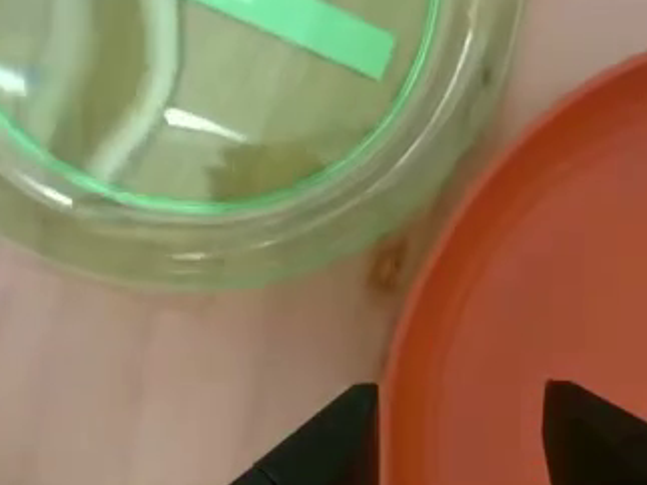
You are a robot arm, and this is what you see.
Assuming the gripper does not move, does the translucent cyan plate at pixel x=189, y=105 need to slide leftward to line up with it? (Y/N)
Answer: N
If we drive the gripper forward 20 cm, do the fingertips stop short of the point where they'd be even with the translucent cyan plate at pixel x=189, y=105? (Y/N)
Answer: N
